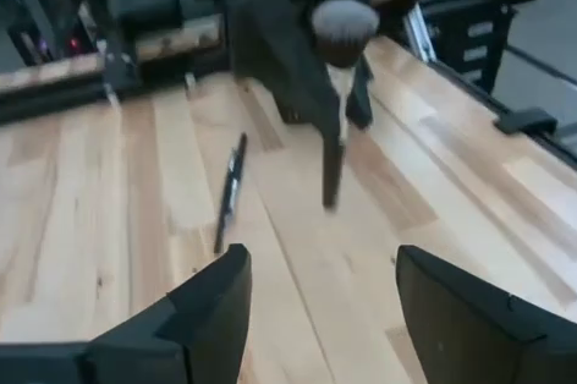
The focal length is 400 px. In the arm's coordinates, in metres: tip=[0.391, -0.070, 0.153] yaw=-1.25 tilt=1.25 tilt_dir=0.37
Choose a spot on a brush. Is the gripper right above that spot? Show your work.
Brush: pixel (345, 20)
Spot straight below the gripper: below the image
Offset right in the image ≈ 0.018 m
Offset up in the image ≈ 0.127 m
Image right, in the arm's axes = (cos(yaw), sin(yaw)) = (cos(-1.25), sin(-1.25)) = (0.315, -0.949)
Image up, in the arm's axes = (-sin(yaw), cos(yaw)) = (0.949, 0.315)
Move = offset right · image right + offset up · image up = 0.018 · (0.315, -0.949) + 0.127 · (0.949, 0.315) = (0.126, 0.023) m
Target = tip + move = (0.391, -0.070) + (0.126, 0.023) = (0.517, -0.047) m
Distance to move = √(0.126² + 0.023²) = 0.128 m
Lined up (within 0.02 m)? 0.128 ≥ 0.02, so no
